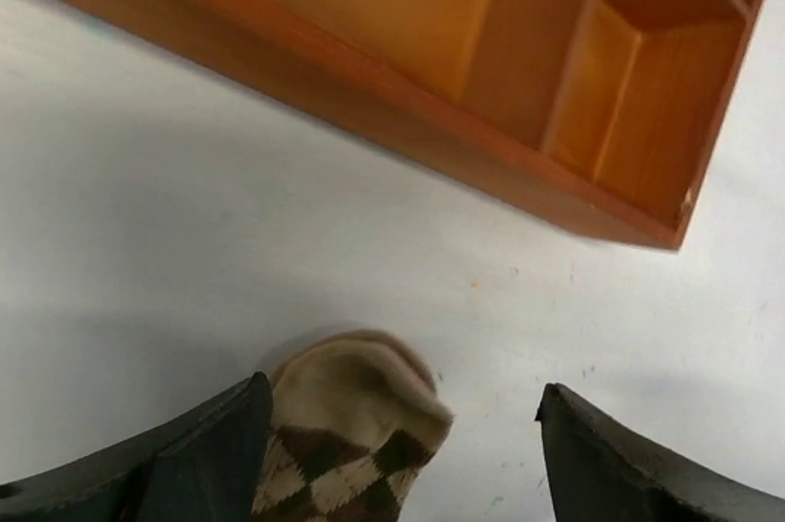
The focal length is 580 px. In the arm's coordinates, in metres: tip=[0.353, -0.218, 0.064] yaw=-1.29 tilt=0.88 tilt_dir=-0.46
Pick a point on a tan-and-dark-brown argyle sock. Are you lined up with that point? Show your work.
Tan-and-dark-brown argyle sock: at (360, 423)
Where the gripper would land if lowered straight down: (325, 352)
Offset right in the picture ≈ 0.011 m
Offset up in the picture ≈ -0.027 m
Picture right, in the arm's axes = (cos(yaw), sin(yaw)) = (cos(-1.29), sin(-1.29)) = (0.277, -0.961)
Picture up, in the arm's axes = (-sin(yaw), cos(yaw)) = (0.961, 0.277)
Move = offset right · picture right + offset up · picture up = 0.011 · (0.277, -0.961) + (-0.027) · (0.961, 0.277) = (-0.023, -0.018) m
Target = tip + move = (0.353, -0.218) + (-0.023, -0.018) = (0.330, -0.236) m
Length of the move = √((-0.023)² + (-0.018)²) = 0.029 m
Lined up (within 0.02 m)? 0.029 ≥ 0.02, so no
